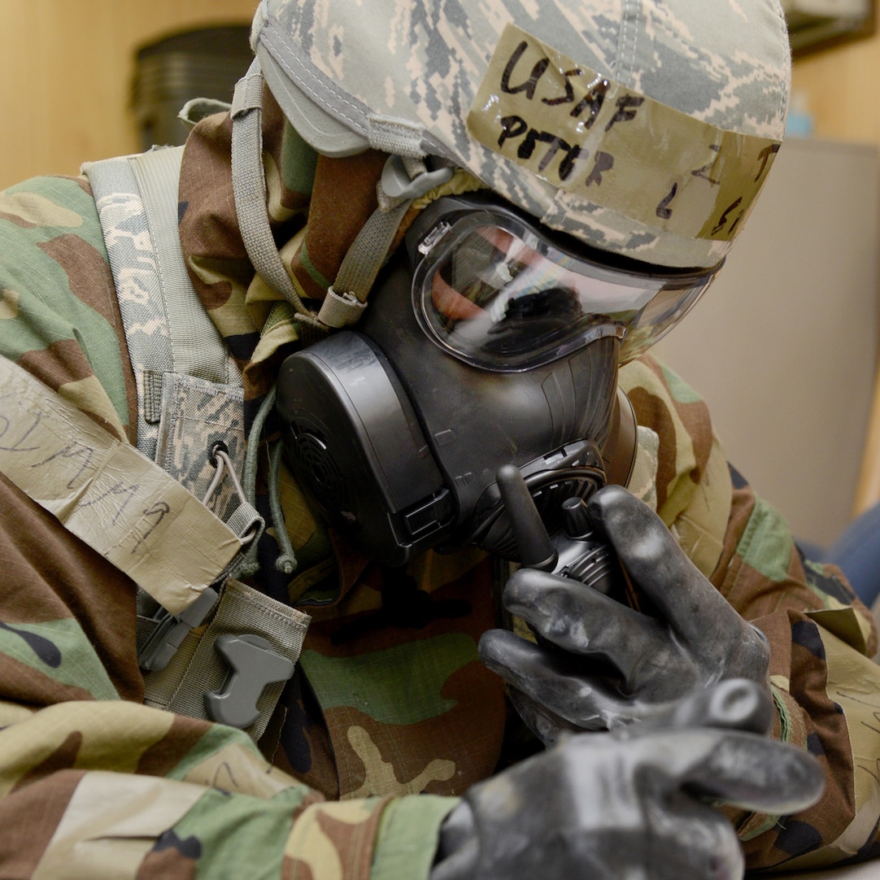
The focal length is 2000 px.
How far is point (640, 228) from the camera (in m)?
1.043
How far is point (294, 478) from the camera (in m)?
1.125
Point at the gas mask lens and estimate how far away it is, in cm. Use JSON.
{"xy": [538, 294], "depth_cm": 105.0}
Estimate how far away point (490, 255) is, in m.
1.041
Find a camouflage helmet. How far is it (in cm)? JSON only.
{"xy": [541, 27], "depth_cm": 100.0}
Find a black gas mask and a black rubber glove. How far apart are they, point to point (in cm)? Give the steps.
Black gas mask: pixel (476, 383), depth ≈ 105.6 cm
Black rubber glove: pixel (606, 869), depth ≈ 79.9 cm
Gap across the image ≈ 22.6 cm
Depth gap = 105.6 - 79.9 = 25.7 cm
Total distance = sqrt(gap across the image^2 + depth gap^2) = sqrt(22.6^2 + 25.7^2) = 34.2 cm
